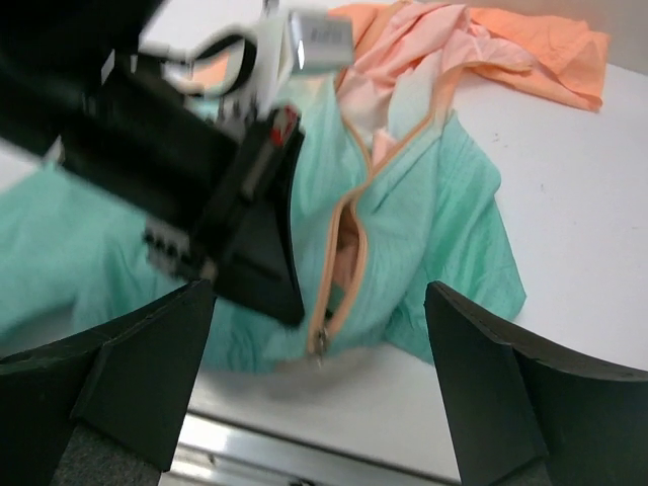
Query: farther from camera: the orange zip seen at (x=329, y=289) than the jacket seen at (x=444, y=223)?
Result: No
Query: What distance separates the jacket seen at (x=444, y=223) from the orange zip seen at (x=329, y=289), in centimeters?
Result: ~19.0 centimeters
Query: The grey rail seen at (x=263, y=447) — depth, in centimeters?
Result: ~28.5 centimeters
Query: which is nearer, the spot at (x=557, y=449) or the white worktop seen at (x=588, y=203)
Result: The spot at (x=557, y=449)
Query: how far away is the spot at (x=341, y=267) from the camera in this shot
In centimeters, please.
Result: ~31.0 centimeters
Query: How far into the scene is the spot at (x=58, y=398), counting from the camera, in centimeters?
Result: ~6.7 centimeters
